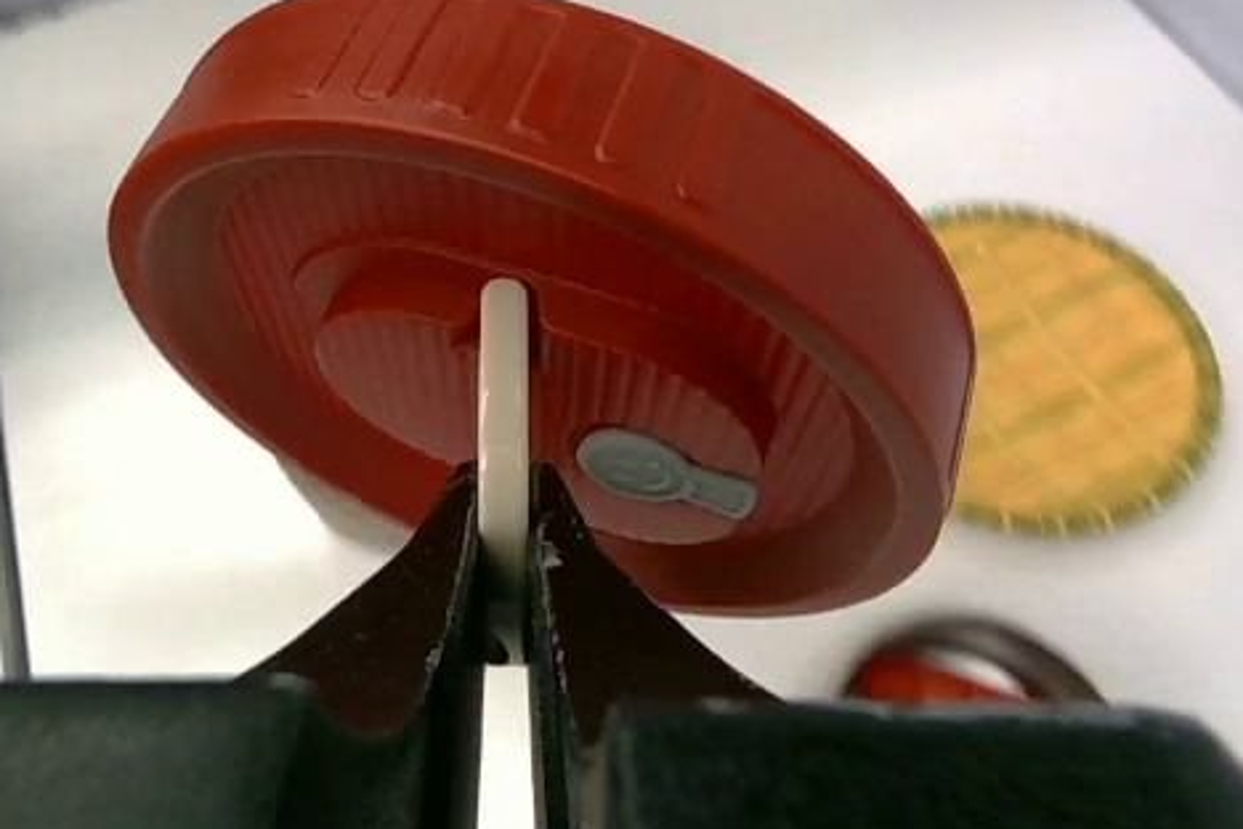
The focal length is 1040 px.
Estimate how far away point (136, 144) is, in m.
0.651
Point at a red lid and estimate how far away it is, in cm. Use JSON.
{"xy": [381, 147], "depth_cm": 10.0}
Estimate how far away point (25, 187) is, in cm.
64.2
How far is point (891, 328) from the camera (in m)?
0.107
